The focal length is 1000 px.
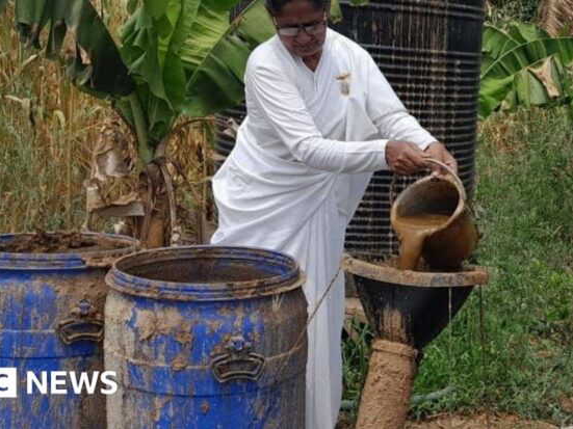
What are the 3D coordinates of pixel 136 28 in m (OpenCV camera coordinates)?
(-0.71, -0.89, 4.74)

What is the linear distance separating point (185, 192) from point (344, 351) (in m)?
1.65

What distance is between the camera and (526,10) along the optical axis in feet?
47.1

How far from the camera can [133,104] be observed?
495 centimetres

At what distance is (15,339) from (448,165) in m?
1.70

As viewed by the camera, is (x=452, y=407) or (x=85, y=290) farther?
(x=452, y=407)

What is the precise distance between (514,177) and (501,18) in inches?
191

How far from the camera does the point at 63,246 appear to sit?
13.5 ft

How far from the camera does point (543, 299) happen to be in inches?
239

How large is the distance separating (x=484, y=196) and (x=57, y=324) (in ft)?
17.4

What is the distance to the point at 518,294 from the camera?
20.0ft

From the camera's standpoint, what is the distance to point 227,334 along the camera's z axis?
3.23 m

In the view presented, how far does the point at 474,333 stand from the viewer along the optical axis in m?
5.57

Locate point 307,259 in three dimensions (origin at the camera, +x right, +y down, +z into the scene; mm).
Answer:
(83, 178, 3962)

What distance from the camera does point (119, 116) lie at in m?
5.60

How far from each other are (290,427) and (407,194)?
37.0 inches

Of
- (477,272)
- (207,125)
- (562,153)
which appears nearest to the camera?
(477,272)

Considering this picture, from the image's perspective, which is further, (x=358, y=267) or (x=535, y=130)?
(x=535, y=130)

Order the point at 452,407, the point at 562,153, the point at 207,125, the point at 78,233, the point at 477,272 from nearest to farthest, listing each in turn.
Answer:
the point at 477,272, the point at 78,233, the point at 452,407, the point at 207,125, the point at 562,153

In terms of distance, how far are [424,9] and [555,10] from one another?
6480mm

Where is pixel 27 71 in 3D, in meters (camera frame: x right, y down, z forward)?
(-1.80, -1.00, 6.93)

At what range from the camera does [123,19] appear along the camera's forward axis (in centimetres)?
754

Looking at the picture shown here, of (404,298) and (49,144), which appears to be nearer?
(404,298)
